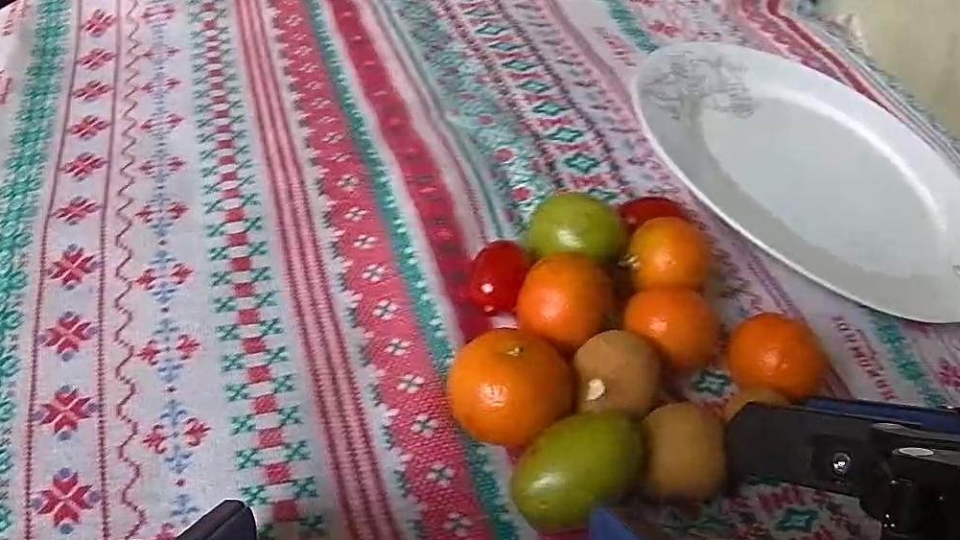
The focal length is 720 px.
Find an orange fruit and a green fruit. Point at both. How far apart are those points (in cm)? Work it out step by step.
Orange fruit: pixel (507, 381), depth: about 18.1 cm
Green fruit: pixel (581, 463), depth: about 16.6 cm
Offset in the image plane: about 2.5 cm
Depth offset = 18.1 - 16.6 = 1.5 cm
Distance = sqrt(offset in the image plane^2 + depth offset^2) = sqrt(2.5^2 + 1.5^2) = 2.9 cm
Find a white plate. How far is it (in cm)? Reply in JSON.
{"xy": [806, 164], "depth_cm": 30.5}
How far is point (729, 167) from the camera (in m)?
0.29
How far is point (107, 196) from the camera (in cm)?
23.9
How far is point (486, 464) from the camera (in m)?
0.19
